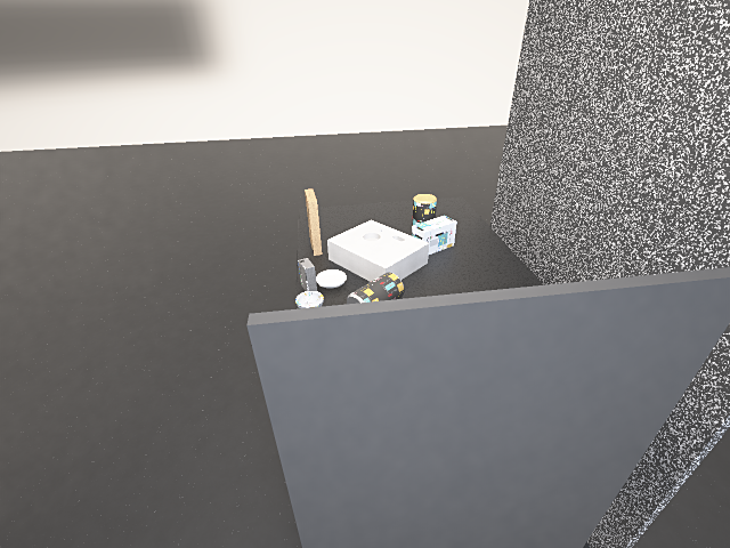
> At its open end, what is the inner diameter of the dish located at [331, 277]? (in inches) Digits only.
2.8
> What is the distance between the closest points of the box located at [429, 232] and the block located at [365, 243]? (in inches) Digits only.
0.6
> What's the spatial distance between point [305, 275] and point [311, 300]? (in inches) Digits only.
2.4
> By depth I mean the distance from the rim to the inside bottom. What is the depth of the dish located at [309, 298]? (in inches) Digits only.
0.8
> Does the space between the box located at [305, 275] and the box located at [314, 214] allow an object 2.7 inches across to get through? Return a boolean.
True
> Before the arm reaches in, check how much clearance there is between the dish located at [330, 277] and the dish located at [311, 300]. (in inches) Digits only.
1.6
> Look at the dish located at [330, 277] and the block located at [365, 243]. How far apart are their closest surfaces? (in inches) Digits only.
1.2
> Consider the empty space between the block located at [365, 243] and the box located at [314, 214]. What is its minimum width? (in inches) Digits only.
1.3
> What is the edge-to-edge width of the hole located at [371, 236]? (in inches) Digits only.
1.9
